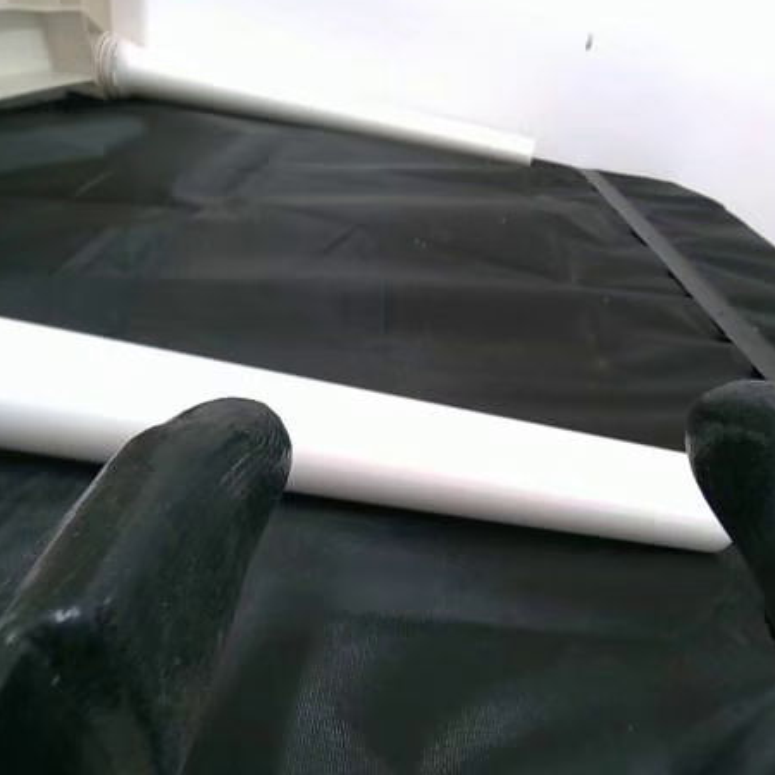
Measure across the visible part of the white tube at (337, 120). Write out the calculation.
Actual size: about 34.0 cm
Opposite edges: (97, 61), (495, 160)
Size in the image = sqrt((495 - 97)^2 + (160 - 61)^2) = 410 px
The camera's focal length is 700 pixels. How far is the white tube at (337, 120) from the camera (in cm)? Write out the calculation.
Distance from the camera = focal length * actual size / size in the image = 700 * 34.0 / 410 = 58.0 cm
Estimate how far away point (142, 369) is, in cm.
17.6
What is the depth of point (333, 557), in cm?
16.6
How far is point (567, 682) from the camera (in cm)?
14.9
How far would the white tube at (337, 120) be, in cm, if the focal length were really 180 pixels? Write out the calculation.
Distance from the camera = focal length * actual size / size in the image = 180 * 34.0 / 410 = 14.9 cm
